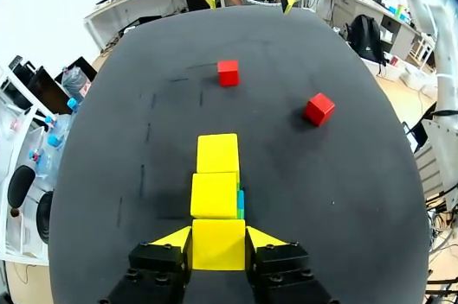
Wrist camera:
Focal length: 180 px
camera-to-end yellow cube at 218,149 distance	13.4 centimetres
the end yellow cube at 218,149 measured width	3.0 centimetres
